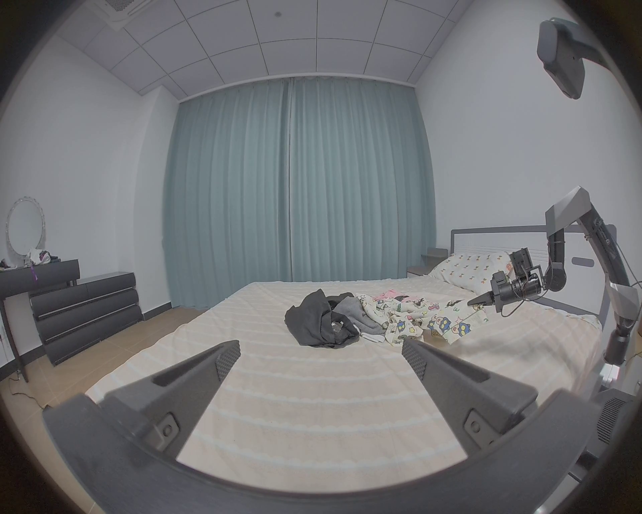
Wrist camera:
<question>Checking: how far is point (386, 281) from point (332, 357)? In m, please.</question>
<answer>The distance of point (386, 281) from point (332, 357) is about 1.066 metres.</answer>
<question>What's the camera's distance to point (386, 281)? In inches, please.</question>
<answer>The camera is separated from point (386, 281) by 55.7 inches.</answer>
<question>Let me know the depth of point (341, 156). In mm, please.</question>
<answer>The depth of point (341, 156) is 1692 millimetres.</answer>
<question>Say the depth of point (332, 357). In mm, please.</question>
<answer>The camera is separated from point (332, 357) by 493 millimetres.</answer>
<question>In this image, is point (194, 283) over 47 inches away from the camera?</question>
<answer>yes</answer>
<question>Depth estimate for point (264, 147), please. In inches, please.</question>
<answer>The z-distance from the camera to point (264, 147) is 65.4 inches.</answer>
